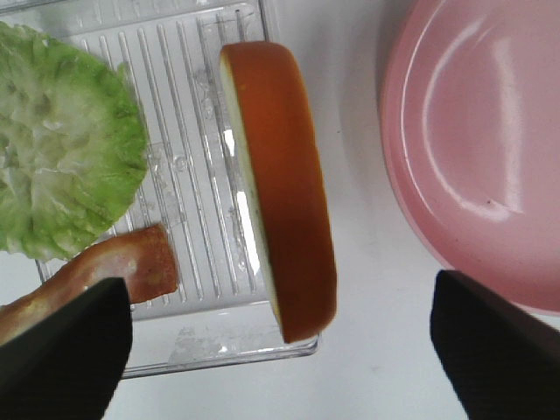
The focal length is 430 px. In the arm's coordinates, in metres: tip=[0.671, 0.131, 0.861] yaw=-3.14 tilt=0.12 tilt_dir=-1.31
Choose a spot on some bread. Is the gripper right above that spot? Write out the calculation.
Bread: pixel (284, 184)
Going straight down, the gripper lands at: (278, 303)
Offset right in the picture ≈ 0.001 m
Offset up in the picture ≈ 0.034 m
Picture right, in the arm's axes = (cos(yaw), sin(yaw)) = (cos(-3.14), sin(-3.14)) = (-1.000, -0.002)
Picture up, in the arm's axes = (-sin(yaw), cos(yaw)) = (0.002, -1.000)
Move = offset right * picture right + offset up * picture up = 0.001 * (-1.000, -0.002) + 0.034 * (0.002, -1.000) = (-0.001, -0.034) m
Target = tip + move = (0.671, 0.131) + (-0.001, -0.034) = (0.670, 0.097) m
Length of the move = sqrt((-0.001)^2 + (-0.034)^2) = 0.034 m
Lined up (within 0.02 m)? 0.034 >= 0.02, so no
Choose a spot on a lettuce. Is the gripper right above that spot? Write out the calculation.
Lettuce: pixel (61, 157)
Going straight down, the gripper lands at: (278, 303)
Offset right in the picture ≈ -0.116 m
Offset up in the picture ≈ 0.018 m
Picture right, in the arm's axes = (cos(yaw), sin(yaw)) = (cos(-3.14), sin(-3.14)) = (-1.000, -0.002)
Picture up, in the arm's axes = (-sin(yaw), cos(yaw)) = (0.002, -1.000)
Move = offset right * picture right + offset up * picture up = -0.116 * (-1.000, -0.002) + 0.018 * (0.002, -1.000) = (0.116, -0.018) m
Target = tip + move = (0.671, 0.131) + (0.116, -0.018) = (0.787, 0.113) m
Length of the move = sqrt(0.116^2 + (-0.018)^2) = 0.117 m
Lined up (within 0.02 m)? 0.117 >= 0.02, so no
